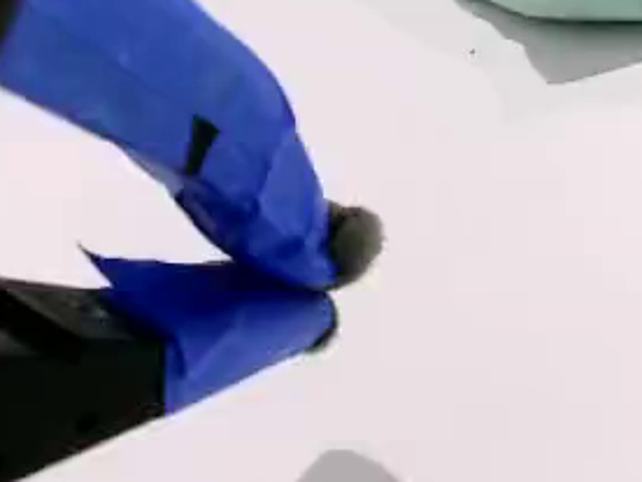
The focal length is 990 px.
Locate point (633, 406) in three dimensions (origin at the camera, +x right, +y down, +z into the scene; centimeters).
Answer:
(4.8, 2.8, 14.9)

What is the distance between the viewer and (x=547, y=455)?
148 millimetres

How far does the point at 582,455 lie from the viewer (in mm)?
145

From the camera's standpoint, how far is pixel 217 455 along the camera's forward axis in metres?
0.18

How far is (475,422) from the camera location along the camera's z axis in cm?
16.1

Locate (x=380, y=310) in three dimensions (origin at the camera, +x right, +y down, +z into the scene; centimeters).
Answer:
(1.2, 1.5, 19.9)

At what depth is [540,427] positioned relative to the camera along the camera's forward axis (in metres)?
0.15

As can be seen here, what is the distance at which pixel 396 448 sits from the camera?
0.538 ft

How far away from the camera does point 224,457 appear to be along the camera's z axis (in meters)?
0.18

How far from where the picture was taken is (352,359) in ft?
0.62

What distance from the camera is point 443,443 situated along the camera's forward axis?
0.16 meters
